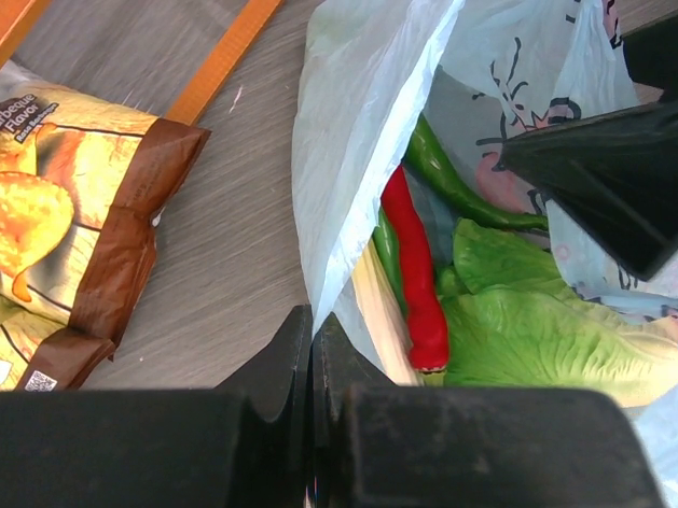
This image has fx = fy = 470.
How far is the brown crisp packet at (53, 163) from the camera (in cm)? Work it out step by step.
Actual span: about 13.9 cm
Edges: (0, 291), (82, 94)
Apparent span = sqrt((82 - 0)^2 + (291 - 94)^2) = 213 px
Depth = focal length * actual span / apparent span = 470 * 13.9 / 213 = 30.7 cm
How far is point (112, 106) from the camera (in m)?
0.299
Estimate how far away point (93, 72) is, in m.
0.361
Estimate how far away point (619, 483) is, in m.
0.030
